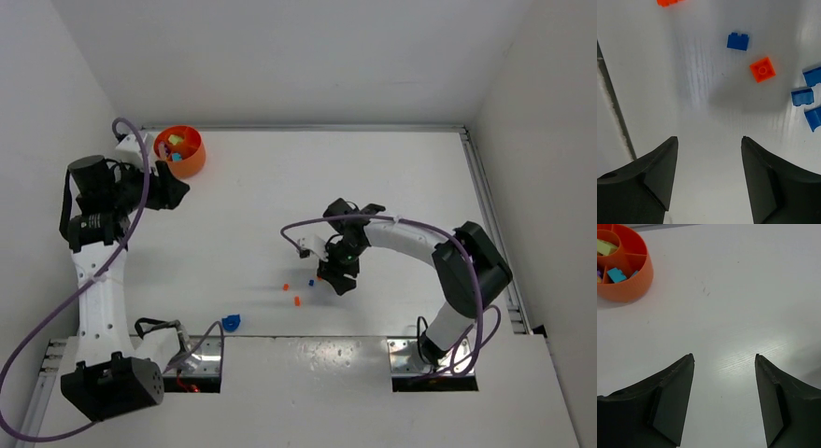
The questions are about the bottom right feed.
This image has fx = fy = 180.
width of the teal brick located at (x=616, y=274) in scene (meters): 0.025
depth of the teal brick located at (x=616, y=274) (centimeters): 35.5
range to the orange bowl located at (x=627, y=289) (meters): 0.378
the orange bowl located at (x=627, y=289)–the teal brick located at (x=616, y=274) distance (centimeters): 3.4
